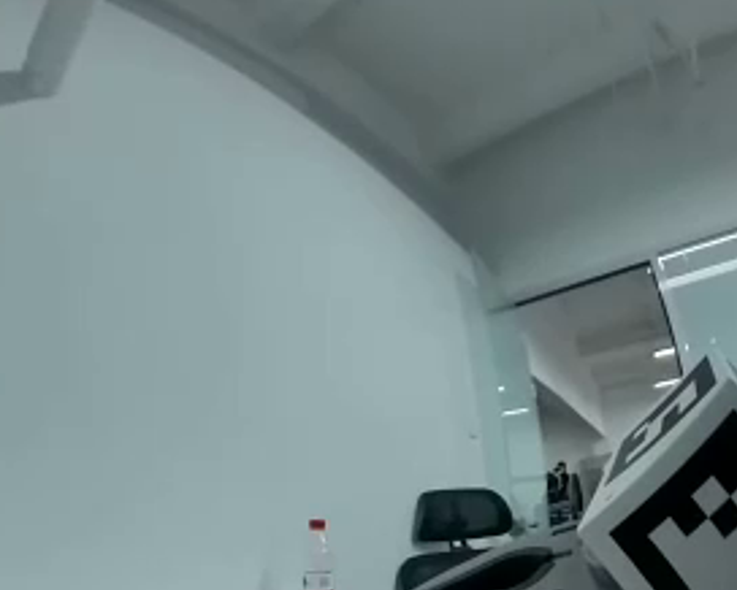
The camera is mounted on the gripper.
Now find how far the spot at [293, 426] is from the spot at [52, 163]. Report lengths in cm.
78cm.

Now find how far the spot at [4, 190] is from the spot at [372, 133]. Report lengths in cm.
209cm.

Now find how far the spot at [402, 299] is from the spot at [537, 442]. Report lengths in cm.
140cm.

